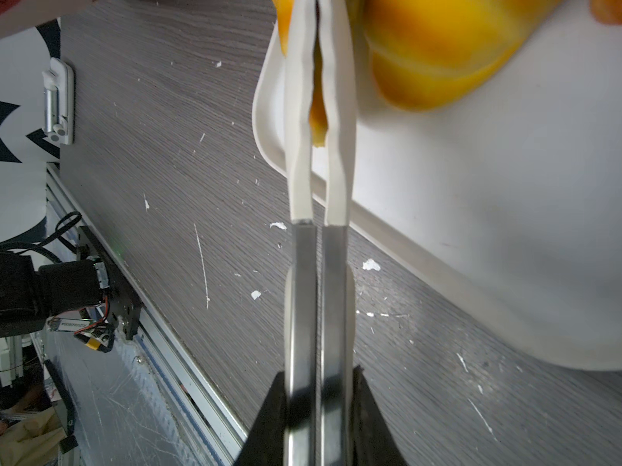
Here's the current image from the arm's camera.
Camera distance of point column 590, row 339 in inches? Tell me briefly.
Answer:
3.9 inches, roughly.
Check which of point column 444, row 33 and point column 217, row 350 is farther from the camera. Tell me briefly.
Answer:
The more distant is point column 217, row 350.
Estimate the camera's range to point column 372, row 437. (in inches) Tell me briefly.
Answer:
Roughly 2.5 inches.
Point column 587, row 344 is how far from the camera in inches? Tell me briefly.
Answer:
Somewhere near 3.9 inches.
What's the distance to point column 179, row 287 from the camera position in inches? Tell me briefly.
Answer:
11.3 inches, roughly.
